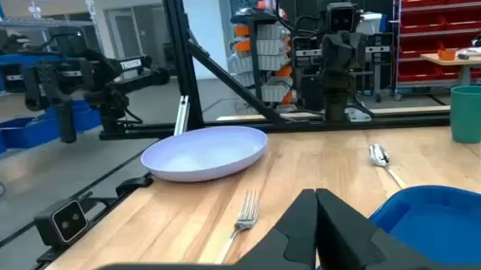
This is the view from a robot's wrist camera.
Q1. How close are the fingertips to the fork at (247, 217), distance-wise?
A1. 30.0 cm

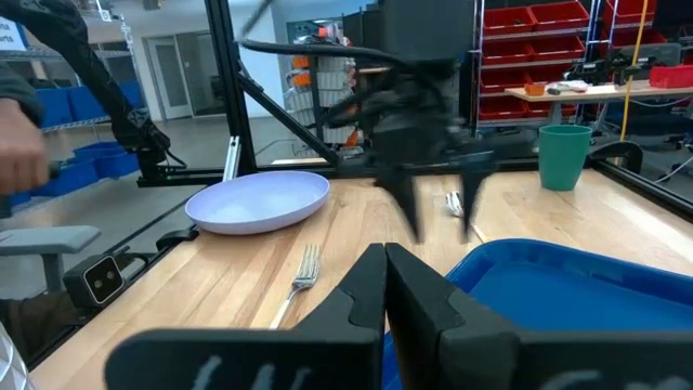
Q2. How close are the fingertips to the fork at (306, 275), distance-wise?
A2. 30.0 cm

